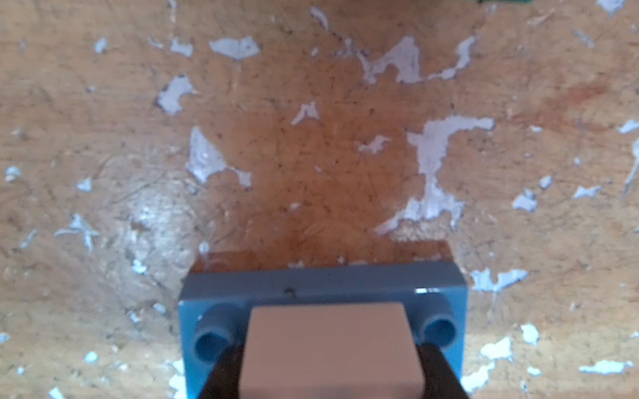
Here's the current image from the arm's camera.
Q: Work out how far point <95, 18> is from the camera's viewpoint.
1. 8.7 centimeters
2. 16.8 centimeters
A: 1. 8.7 centimeters
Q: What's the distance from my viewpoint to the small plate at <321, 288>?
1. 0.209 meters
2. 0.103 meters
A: 2. 0.103 meters
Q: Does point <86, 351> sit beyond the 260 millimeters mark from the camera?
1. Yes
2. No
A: 2. No
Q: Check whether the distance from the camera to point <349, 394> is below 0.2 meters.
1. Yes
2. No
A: 1. Yes
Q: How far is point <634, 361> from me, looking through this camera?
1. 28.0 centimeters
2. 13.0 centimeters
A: 2. 13.0 centimeters
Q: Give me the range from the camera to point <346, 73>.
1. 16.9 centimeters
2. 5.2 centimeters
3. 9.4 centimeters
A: 3. 9.4 centimeters
